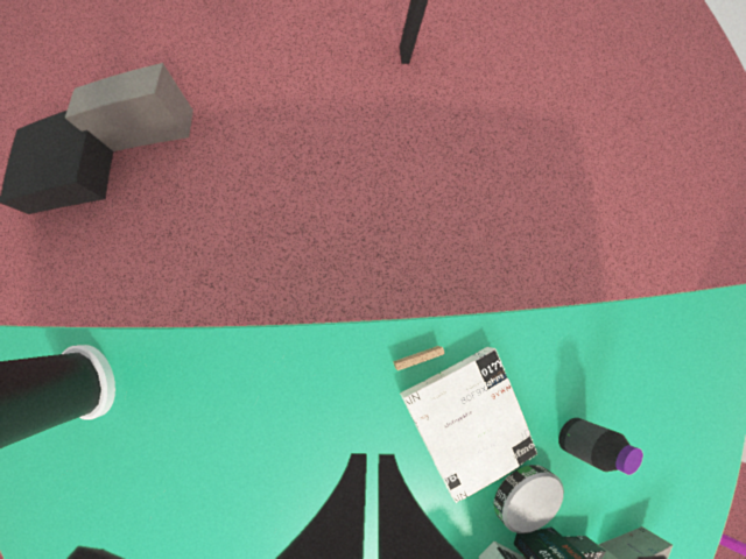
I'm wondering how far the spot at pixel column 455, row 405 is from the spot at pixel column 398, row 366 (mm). 73 mm
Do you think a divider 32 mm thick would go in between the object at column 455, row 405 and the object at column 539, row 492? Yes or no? no
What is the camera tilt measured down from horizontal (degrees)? 82 deg
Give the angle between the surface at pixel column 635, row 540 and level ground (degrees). 90 deg
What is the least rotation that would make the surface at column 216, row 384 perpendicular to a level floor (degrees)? 90 deg
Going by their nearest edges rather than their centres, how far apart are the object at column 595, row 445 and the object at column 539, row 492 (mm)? 32 mm
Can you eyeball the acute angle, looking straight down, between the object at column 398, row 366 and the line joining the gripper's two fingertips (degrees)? 19 deg
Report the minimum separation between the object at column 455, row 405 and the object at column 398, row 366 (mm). 20 mm
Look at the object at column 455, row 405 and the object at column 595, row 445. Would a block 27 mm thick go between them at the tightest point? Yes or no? yes
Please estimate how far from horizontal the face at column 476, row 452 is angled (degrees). 0 deg
